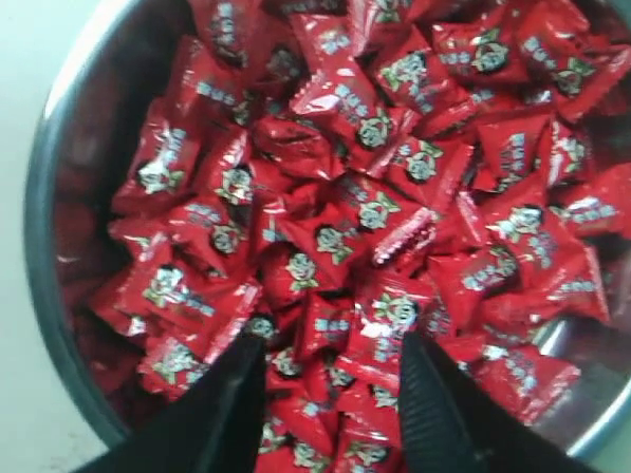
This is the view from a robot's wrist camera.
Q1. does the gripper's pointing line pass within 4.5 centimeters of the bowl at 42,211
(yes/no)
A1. no

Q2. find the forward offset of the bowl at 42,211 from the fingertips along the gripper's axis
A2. Approx. 0.063 meters.

